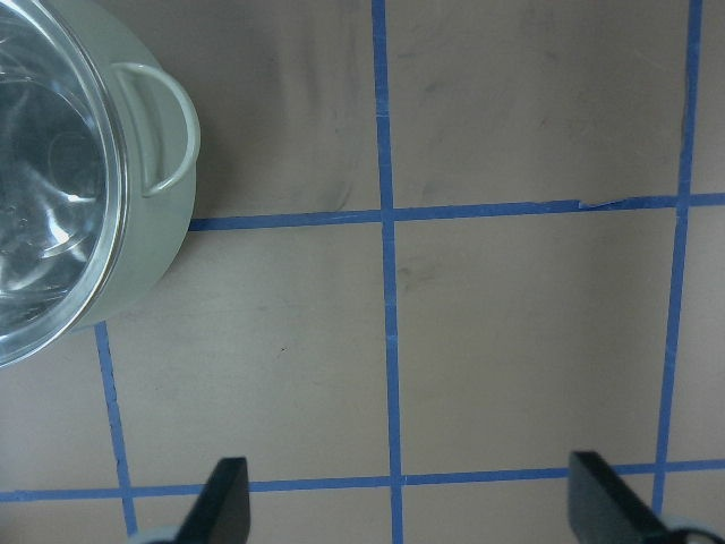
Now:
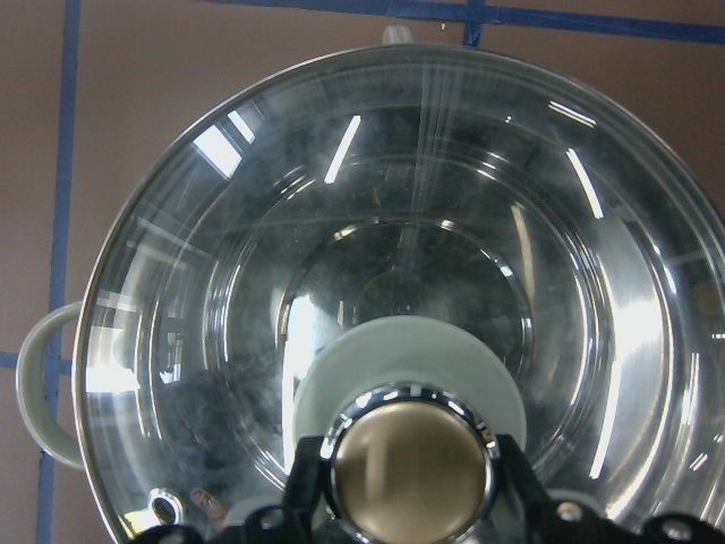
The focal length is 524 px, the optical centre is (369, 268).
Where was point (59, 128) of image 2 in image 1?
out of view
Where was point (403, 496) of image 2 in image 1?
out of view
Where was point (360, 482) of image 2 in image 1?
out of view
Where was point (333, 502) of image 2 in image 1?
moved
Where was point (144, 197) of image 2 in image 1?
out of view
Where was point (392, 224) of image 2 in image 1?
out of view
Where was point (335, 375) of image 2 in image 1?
out of view
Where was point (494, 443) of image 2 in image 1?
moved
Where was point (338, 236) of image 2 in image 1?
out of view
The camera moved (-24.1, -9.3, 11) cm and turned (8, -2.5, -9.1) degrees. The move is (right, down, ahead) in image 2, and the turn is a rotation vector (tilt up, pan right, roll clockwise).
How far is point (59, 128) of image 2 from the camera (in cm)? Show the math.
Match in image 1: out of view, so can't triangulate
Estimated depth ≈ 32.4 cm
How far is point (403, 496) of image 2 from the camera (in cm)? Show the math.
Match in image 1: out of view, so can't triangulate
Estimated depth ≈ 12.9 cm
